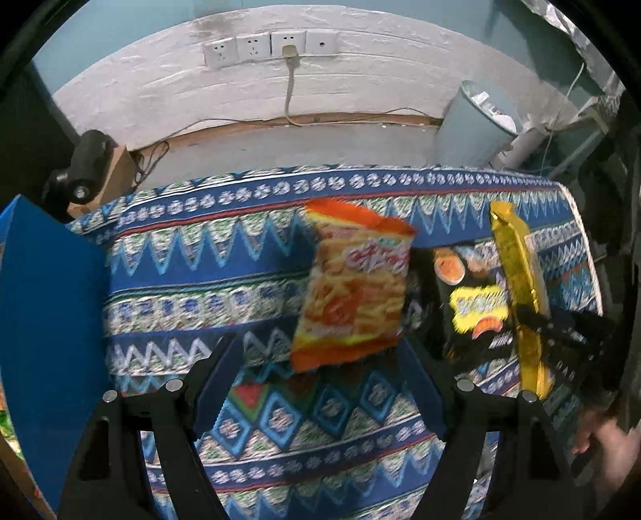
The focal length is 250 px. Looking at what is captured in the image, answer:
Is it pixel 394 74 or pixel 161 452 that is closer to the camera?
pixel 161 452

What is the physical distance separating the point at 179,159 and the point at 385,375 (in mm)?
811

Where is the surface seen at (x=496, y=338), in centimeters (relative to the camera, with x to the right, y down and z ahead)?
(13.5, 5.2, 14.5)

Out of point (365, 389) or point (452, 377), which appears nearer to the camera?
point (452, 377)

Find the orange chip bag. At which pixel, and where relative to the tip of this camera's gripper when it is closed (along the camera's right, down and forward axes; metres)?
(357, 292), offset (0.022, -0.022, 0.007)

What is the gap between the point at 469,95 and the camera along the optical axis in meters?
0.45

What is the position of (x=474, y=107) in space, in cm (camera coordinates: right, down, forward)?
(41.5, -43.4, 45.0)

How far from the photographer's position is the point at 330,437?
0.15 meters

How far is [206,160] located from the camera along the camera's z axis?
2.120 feet

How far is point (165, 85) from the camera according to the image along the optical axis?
43.0 cm

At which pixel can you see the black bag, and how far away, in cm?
[473,304], 14.9 cm

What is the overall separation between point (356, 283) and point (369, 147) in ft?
2.33

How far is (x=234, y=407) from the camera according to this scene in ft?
0.47

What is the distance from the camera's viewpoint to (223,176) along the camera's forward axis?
0.575 feet

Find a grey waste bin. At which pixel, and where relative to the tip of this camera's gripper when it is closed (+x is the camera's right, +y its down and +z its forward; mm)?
(473,124), offset (433, -442, 369)

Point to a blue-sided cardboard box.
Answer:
(48, 328)

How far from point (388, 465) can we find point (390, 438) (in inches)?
1.03

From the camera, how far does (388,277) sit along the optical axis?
0.14 m

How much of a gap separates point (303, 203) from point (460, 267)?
0.13 metres

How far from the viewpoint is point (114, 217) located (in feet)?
0.53

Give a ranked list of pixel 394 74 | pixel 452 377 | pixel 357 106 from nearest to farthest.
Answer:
pixel 452 377, pixel 394 74, pixel 357 106
